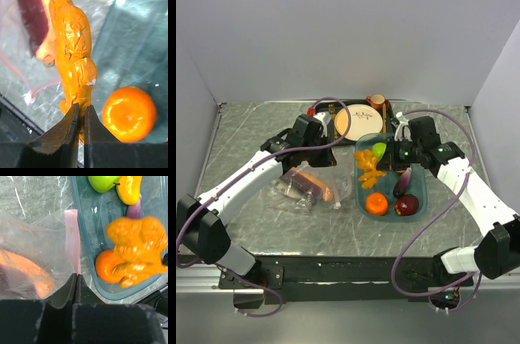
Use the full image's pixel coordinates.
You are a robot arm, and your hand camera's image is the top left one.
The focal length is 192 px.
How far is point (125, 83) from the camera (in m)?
0.333
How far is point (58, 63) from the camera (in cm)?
15.4
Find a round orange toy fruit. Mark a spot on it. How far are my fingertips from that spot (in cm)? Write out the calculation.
Where the fingertips would meet: pixel (83, 108), depth: about 14.9 cm
Round orange toy fruit: pixel (129, 114), depth: about 27.6 cm
Forward = object depth - fingertip depth = 27.6 - 14.9 = 12.7 cm
Right of the fingertips: about 6.2 cm
Down from the fingertips: about 2.4 cm
Total distance = sqrt(forward^2 + right^2 + down^2) = sqrt(12.7^2 + 6.2^2 + 2.4^2) = 14.3 cm
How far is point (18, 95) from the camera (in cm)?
47.9
